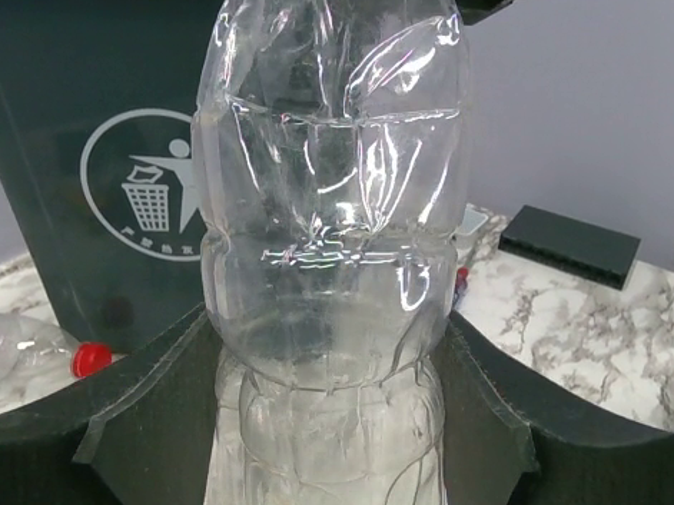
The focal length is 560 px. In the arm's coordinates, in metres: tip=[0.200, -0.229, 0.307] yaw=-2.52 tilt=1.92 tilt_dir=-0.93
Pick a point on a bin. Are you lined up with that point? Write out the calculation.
Bin: at (77, 37)
Spot straight below the gripper: (328, 316)
Error right in the picture: about -0.172 m
Error up in the picture: about 0.257 m
Picture right, in the arm's axes = (cos(yaw), sin(yaw)) = (cos(-2.52), sin(-2.52)) = (-0.813, -0.582)
Picture up, in the arm's axes = (-sin(yaw), cos(yaw)) = (0.582, -0.813)
Move = error right * picture right + error up * picture up = -0.172 * (-0.813, -0.582) + 0.257 * (0.582, -0.813) = (0.289, -0.109) m
Goal = tip + move = (0.200, -0.229) + (0.289, -0.109) = (0.489, -0.338) m
Length of the move = sqrt(0.289^2 + (-0.109)^2) = 0.309 m
Lined up (within 0.02 m)? 0.309 >= 0.02, so no
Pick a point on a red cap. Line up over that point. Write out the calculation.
Red cap: at (93, 356)
Spot straight below the gripper: (328, 316)
Error right in the picture: about -0.212 m
Error up in the picture: about 0.250 m (measured parallel to the ground, though from here the point appears below the landing spot)
Picture right, in the arm's axes = (cos(yaw), sin(yaw)) = (cos(-2.52), sin(-2.52)) = (-0.813, -0.582)
Picture up, in the arm's axes = (-sin(yaw), cos(yaw)) = (0.582, -0.813)
Move = error right * picture right + error up * picture up = -0.212 * (-0.813, -0.582) + 0.250 * (0.582, -0.813) = (0.318, -0.080) m
Goal = tip + move = (0.200, -0.229) + (0.318, -0.080) = (0.518, -0.309) m
Length of the move = sqrt(0.318^2 + (-0.080)^2) = 0.328 m
Lined up already (within 0.02 m)? 0.328 >= 0.02, so no
